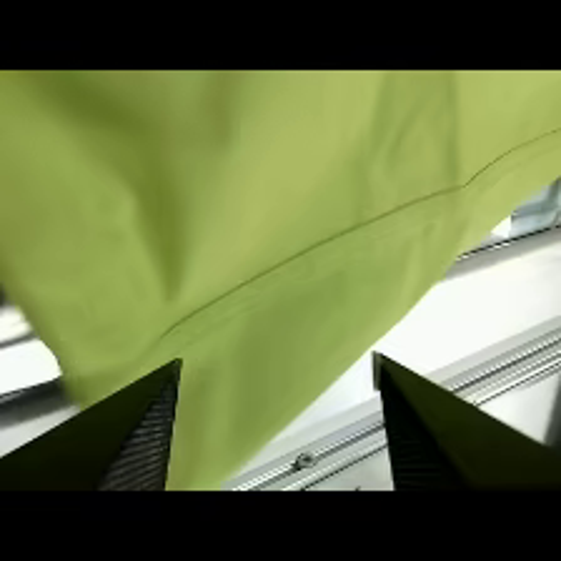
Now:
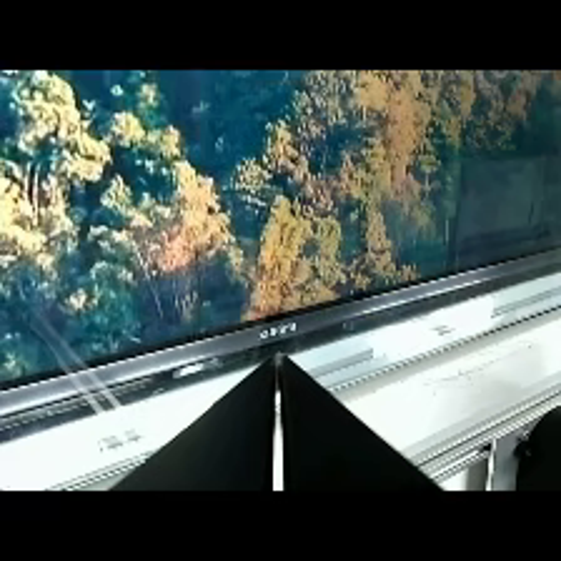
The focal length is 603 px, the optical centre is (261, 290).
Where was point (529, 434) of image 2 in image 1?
out of view
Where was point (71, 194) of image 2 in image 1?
out of view
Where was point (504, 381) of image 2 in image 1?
out of view
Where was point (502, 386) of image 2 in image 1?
out of view
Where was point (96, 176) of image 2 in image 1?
out of view
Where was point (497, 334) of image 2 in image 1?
out of view
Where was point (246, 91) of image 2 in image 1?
out of view
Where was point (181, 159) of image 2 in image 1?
out of view
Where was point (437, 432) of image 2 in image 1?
[550, 319]
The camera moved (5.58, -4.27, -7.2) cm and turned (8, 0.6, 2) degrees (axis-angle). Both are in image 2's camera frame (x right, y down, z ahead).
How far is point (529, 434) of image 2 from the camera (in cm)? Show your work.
In image 1: out of view, so can't triangulate
Depth ≈ 56.3 cm
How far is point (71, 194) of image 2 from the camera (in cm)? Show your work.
In image 1: out of view, so can't triangulate
Depth ≈ 27.2 cm
